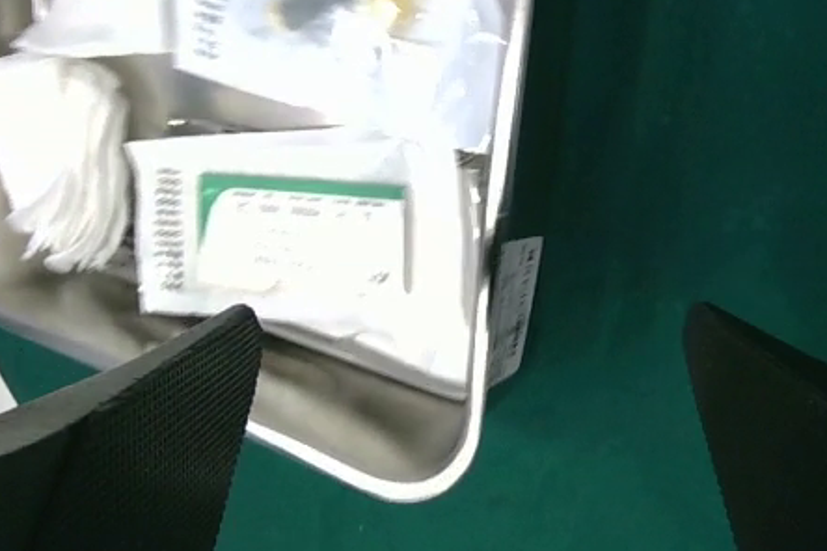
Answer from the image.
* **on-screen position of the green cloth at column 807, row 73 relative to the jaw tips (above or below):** above
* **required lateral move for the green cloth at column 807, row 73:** right
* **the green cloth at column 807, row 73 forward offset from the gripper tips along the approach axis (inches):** 1.8
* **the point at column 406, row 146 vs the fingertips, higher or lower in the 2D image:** higher
